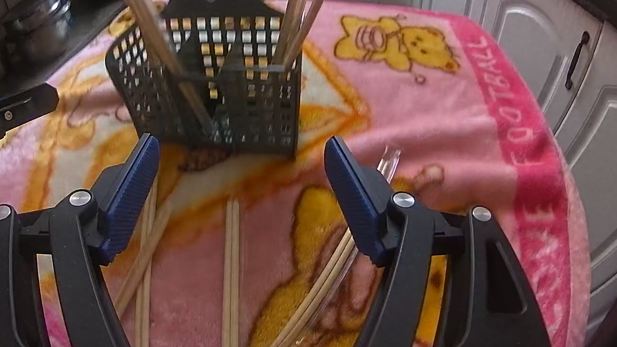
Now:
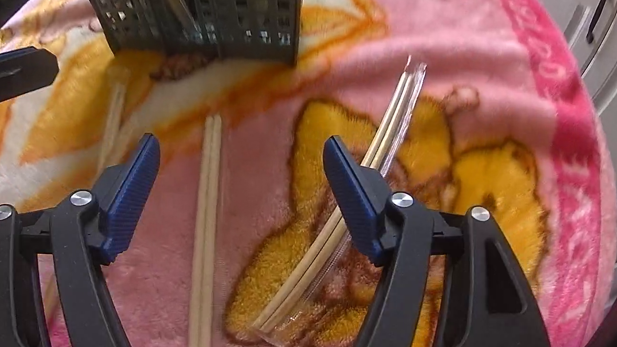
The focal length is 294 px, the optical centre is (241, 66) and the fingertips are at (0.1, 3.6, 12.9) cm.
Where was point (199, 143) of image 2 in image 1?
[222, 220]
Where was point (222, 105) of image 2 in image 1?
[239, 193]
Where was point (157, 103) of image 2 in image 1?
[186, 190]
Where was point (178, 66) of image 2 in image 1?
[201, 160]
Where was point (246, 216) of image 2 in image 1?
[261, 273]
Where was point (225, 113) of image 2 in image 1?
[242, 199]
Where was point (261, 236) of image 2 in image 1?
[272, 287]
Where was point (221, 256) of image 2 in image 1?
[244, 303]
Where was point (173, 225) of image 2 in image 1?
[206, 282]
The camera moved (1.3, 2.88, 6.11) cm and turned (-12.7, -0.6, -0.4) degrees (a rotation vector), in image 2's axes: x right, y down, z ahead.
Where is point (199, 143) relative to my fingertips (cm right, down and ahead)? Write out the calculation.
In image 1: (222, 220)
Lens distortion: significant, but it mostly cancels in the depth
Without the rotation = (222, 220) rotated by (12.7, 0.6, 0.4) degrees = (226, 144)
Disparity in x = 226 - 199 = 27 px
Pixels from centre = 226 - 241 = -15 px
Depth = (focal length · move right - pixels from centre · move ahead) / disparity = (294 · 1.3 - (-15) · 6.11) / 27 = (382.2 - (-91.65)) / 27 = 473.85 / 27 = 17.6 cm
Right of the camera = (x - centre x) · depth / focal length = (199 - 241) · 17.6 / 294 = -2.5 cm
Down from the camera = (y - centre y) · depth / focal length = (143 - 66) · 17.6 / 294 = 4.6 cm
From the fingertips = (right, down, depth) - fingertips = (-2.5, 4.6, 17.6) - (0.1, 3.6, 12.9) = (-2.6, 1.0, 4.7) cm
Would closing now pinch that exact spot? no
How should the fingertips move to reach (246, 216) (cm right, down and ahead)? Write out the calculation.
In image 1: (261, 273)
Lens distortion: too large to triangulate
Depth ≈ 14.8 cm
Right of the camera ≈ 0.3 cm
Down from the camera ≈ 8.3 cm
From the fingertips = (right, down, depth) - fingertips = (0.3, 8.3, 14.8) - (0.1, 3.6, 12.9) = (0.2, 4.7, 1.9) cm
Would closing now pinch that exact spot? no
